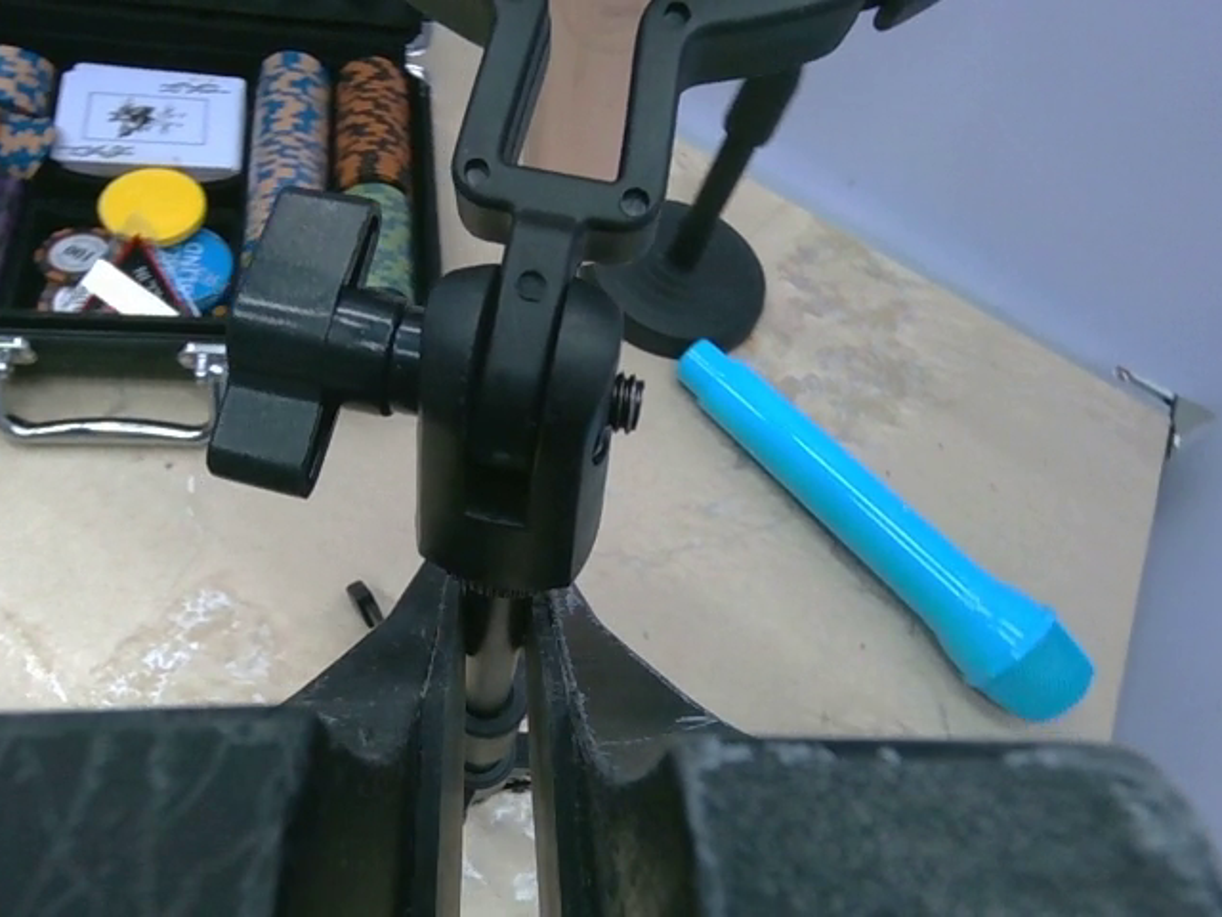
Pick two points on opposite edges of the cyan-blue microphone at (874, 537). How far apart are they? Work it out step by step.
Physical size ≈ 23.1 cm
Edge pixels: (678, 379), (1077, 701)
Size in the image = √((1077 - 678)² + (701 - 379)²) = 513 px
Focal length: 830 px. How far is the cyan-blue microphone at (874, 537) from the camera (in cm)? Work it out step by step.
Depth = focal length × physical size / size in the image = 830 × 23.1 / 513 = 37.4 cm
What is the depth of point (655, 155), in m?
0.119
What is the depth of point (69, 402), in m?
0.377
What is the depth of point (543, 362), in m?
0.099
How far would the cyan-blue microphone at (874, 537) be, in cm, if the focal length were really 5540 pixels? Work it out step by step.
Depth = focal length × physical size / size in the image = 5540 × 23.1 / 513 = 249.5 cm
